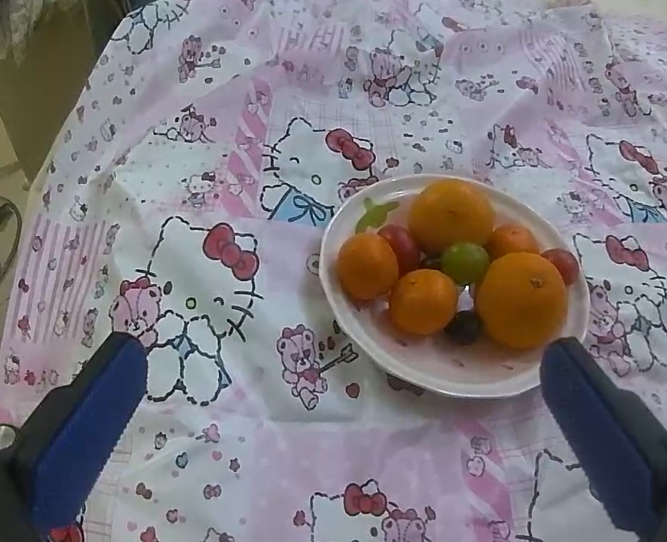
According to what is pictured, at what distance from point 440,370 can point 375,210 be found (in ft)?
0.441

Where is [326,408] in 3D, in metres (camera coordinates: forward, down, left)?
(0.266, 0.081, 0.004)

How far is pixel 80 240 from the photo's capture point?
1.091 feet

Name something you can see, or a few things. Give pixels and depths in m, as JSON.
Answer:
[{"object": "white plate", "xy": [498, 378], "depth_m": 0.276}, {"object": "pink cat-print cloth", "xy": [264, 114], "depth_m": 0.412}, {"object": "little green fruit", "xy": [466, 261], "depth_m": 0.299}, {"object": "dark little fruit", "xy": [464, 327], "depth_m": 0.295}]

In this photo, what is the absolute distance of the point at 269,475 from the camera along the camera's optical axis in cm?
23.4

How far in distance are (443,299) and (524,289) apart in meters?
0.052

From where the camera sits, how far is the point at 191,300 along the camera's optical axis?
0.290 m

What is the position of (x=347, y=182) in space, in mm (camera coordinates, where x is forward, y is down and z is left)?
(384, -74, -11)

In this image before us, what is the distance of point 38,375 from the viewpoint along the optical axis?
0.278 metres

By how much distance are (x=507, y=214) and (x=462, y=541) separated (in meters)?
0.257

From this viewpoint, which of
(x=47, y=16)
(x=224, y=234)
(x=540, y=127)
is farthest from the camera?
(x=47, y=16)

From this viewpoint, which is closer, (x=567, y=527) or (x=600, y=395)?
(x=600, y=395)

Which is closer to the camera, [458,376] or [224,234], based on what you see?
[458,376]

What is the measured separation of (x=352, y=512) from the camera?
227mm

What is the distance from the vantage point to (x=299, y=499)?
22.9 centimetres

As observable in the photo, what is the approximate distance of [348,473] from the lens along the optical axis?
0.243 meters

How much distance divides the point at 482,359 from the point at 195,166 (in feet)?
0.858

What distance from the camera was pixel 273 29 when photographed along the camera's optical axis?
49.8 cm
